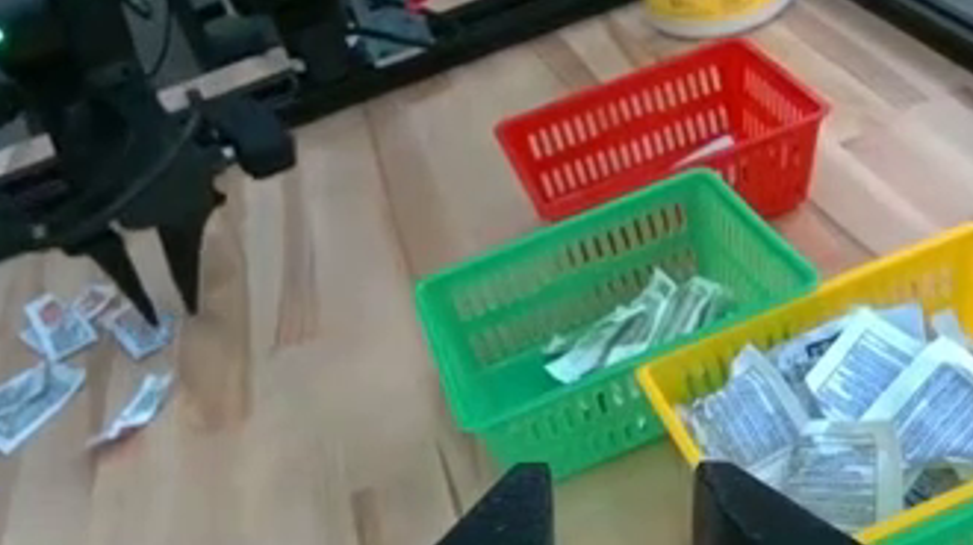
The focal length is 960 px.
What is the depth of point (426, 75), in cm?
72.9
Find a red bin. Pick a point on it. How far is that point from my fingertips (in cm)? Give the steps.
Where the fingertips would meet: at (646, 513), depth ≈ 10.9 cm
Red bin: at (632, 131), depth ≈ 54.2 cm
Ahead = object depth − fingertip depth = 54.2 − 10.9 = 43.3 cm
Right of the fingertips ≈ 3.4 cm
Down from the fingertips ≈ -14.3 cm
Straight-line distance = √(ahead² + right² + down²) = √(43.3² + 3.4² + (-14.3)²) = 45.7 cm
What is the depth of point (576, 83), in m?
0.659
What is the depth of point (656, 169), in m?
0.549
